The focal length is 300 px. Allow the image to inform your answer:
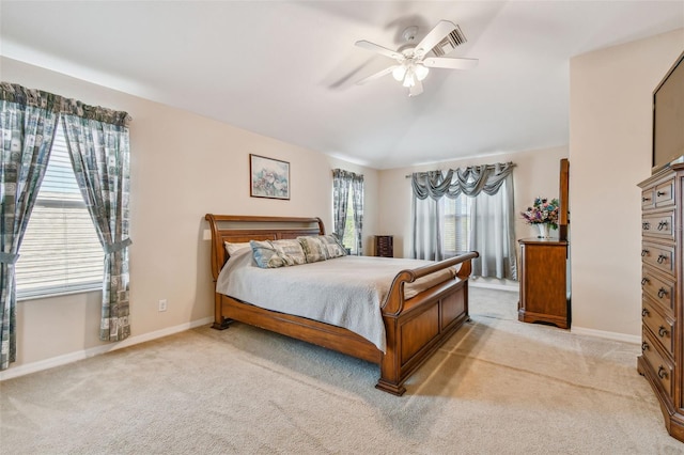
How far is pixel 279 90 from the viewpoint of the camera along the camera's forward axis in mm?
3363

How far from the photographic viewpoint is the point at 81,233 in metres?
2.67

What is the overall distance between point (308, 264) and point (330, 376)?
4.66 ft

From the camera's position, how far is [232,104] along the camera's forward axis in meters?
3.41

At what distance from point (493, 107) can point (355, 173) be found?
104 inches

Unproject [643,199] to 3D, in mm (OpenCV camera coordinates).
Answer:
(2138, -201, 2094)

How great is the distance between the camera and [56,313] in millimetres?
2496

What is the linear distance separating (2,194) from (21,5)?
132 centimetres

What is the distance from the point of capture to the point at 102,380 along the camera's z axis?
225 centimetres

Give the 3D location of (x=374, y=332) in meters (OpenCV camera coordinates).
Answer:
(0.23, 0.74, 2.08)

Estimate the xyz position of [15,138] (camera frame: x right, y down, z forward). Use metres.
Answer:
(-2.48, -0.68, 2.24)

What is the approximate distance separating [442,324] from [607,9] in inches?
118

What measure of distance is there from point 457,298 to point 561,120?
2.95 metres

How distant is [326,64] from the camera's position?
3061 mm

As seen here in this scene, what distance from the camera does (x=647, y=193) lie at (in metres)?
2.01

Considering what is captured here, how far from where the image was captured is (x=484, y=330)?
10.5ft

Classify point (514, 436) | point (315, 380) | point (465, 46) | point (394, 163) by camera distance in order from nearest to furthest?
point (514, 436) → point (315, 380) → point (465, 46) → point (394, 163)

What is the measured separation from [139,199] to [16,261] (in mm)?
1000

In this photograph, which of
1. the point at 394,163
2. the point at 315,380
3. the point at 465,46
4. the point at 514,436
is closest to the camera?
the point at 514,436

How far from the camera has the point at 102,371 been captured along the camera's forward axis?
2.39 m

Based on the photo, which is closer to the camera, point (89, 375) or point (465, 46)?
point (89, 375)

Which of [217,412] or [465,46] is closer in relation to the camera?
[217,412]

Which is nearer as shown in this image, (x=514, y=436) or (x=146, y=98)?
(x=514, y=436)
